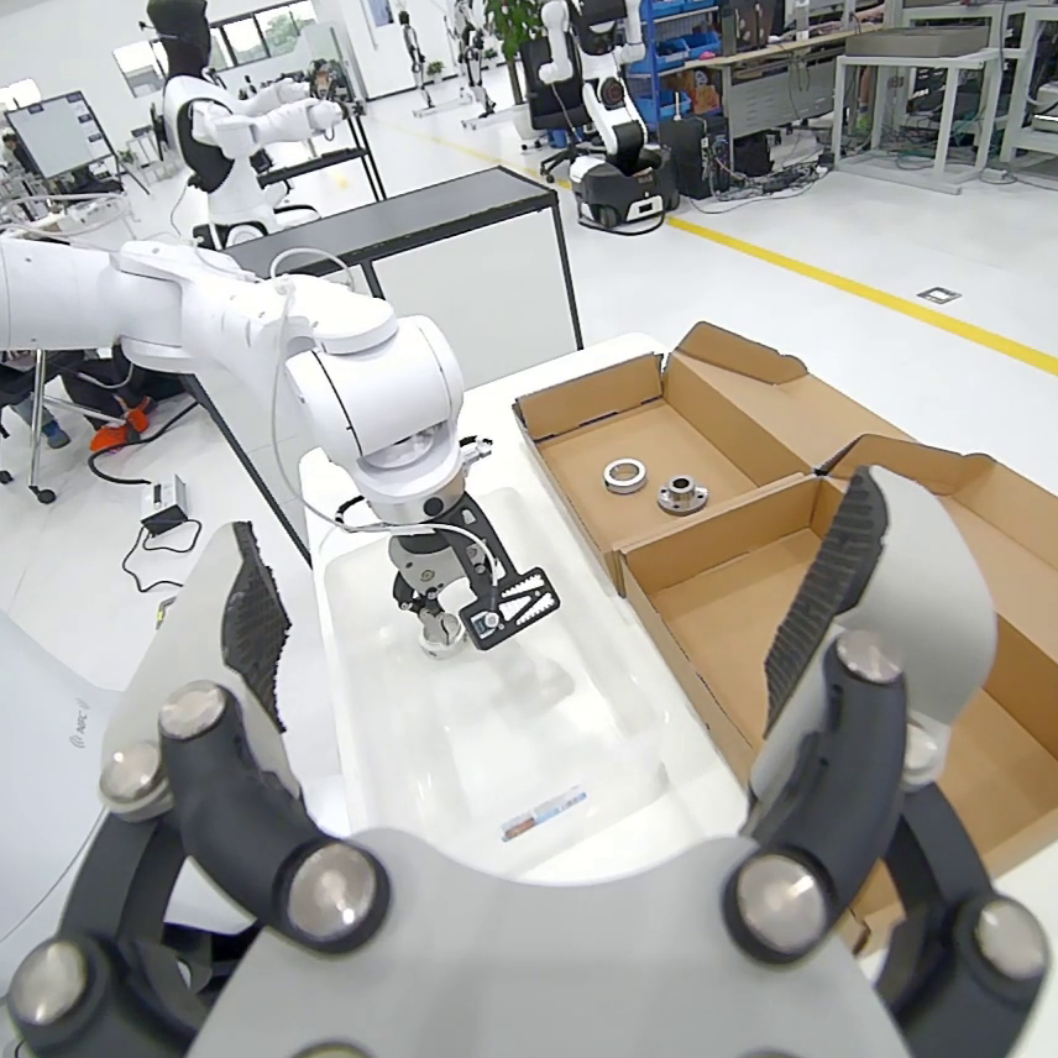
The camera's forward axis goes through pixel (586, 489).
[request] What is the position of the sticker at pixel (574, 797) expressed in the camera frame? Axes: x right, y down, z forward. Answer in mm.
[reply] 6, 233, 442
